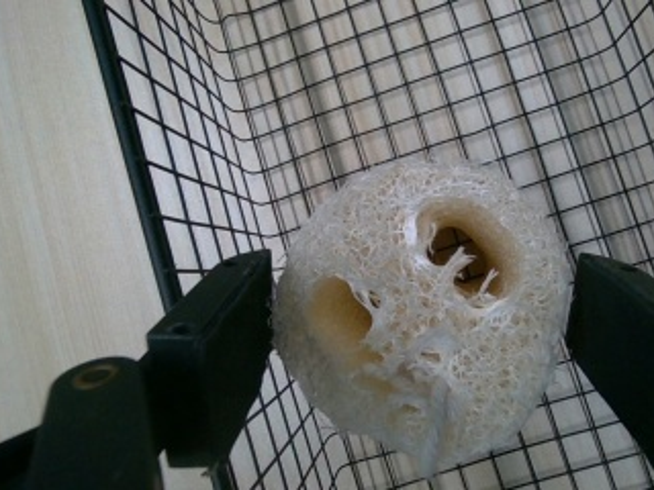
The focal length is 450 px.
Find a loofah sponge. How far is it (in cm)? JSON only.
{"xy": [417, 313], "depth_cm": 8.1}
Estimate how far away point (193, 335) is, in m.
0.07
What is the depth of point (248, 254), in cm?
9.5
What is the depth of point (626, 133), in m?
0.17
